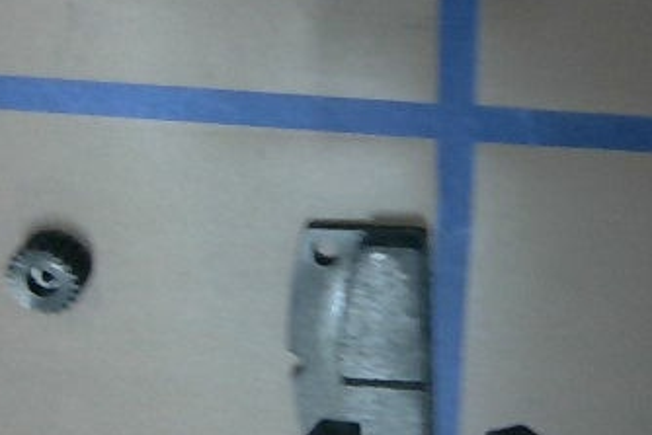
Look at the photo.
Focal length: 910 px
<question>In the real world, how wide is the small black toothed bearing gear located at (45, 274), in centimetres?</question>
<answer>2.1 centimetres.</answer>
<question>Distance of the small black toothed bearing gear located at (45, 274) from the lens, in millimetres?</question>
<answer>258 millimetres.</answer>
